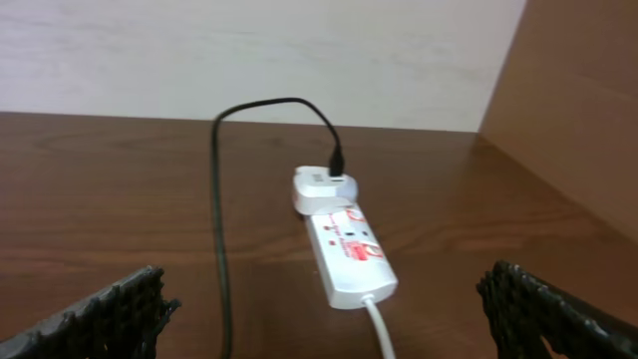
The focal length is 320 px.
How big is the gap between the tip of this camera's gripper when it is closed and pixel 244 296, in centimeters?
21.1

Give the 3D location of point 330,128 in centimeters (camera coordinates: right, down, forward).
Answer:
(2.8, -9.7, 62.8)

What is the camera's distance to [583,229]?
450 millimetres

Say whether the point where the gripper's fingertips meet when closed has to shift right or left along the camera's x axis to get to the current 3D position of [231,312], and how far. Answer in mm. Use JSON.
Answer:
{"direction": "left", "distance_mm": 70}

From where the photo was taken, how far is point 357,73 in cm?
60.7

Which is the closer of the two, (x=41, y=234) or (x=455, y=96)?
(x=41, y=234)

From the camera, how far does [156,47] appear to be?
512mm

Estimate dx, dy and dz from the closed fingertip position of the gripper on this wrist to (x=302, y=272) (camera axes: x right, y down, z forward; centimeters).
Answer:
(-1.3, 5.8, 22.1)

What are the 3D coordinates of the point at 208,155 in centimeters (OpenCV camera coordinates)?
(-16.0, -3.4, 48.3)

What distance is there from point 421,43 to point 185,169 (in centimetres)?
47.3

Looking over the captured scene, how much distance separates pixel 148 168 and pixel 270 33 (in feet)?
0.959

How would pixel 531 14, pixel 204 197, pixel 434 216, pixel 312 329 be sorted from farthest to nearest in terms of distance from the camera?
pixel 531 14 > pixel 434 216 > pixel 204 197 > pixel 312 329

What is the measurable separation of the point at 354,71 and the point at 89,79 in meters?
0.446

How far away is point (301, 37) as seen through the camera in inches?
21.75

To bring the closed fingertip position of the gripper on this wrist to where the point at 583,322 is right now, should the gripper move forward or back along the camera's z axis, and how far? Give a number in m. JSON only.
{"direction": "back", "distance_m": 0.034}

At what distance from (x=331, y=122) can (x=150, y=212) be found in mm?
391

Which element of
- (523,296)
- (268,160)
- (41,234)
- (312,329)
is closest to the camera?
(523,296)

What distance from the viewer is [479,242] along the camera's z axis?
1.289 ft

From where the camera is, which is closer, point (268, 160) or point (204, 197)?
point (204, 197)

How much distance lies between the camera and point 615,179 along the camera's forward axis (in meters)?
0.465

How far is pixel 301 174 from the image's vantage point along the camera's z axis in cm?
36.2

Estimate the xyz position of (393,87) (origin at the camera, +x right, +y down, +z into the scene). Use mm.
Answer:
(152, -179, 637)

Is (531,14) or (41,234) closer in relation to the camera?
(41,234)

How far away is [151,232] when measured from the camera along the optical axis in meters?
0.334

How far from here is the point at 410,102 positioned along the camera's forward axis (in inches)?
26.09

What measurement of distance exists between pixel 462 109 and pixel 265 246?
560 millimetres

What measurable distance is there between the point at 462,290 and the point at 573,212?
30.1cm
